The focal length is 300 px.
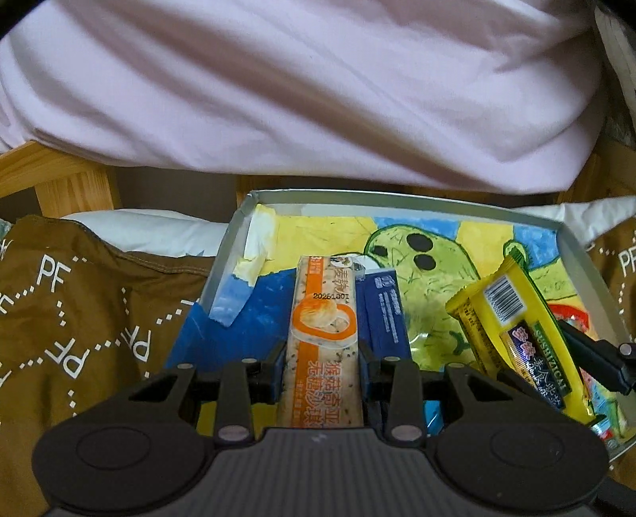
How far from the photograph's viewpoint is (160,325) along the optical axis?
20.7 centimetres

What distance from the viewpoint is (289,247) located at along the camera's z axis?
262mm

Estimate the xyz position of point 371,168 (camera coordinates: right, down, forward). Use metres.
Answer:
(0.047, -0.101, 0.262)

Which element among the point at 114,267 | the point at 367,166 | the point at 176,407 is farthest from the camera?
the point at 367,166

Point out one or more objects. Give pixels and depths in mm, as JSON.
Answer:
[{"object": "dark blue packet", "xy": [388, 314], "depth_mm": 192}, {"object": "snack bar", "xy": [324, 342], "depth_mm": 133}, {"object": "grey shallow box", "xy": [437, 204], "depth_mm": 273}]

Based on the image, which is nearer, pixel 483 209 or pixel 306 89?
pixel 306 89

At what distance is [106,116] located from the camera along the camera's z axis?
182 millimetres

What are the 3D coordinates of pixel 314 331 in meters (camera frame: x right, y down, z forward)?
(-0.003, 0.026, 0.137)

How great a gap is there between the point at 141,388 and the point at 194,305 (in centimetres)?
10.4

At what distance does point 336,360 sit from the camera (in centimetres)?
12.5

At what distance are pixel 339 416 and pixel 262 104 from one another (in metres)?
0.232

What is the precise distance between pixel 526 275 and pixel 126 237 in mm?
315

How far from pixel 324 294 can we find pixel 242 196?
0.582 feet

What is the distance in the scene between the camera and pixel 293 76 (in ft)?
0.634

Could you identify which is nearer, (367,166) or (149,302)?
(149,302)

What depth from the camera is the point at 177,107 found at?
0.664 feet

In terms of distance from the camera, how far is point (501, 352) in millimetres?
130

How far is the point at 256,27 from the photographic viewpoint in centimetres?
16.4
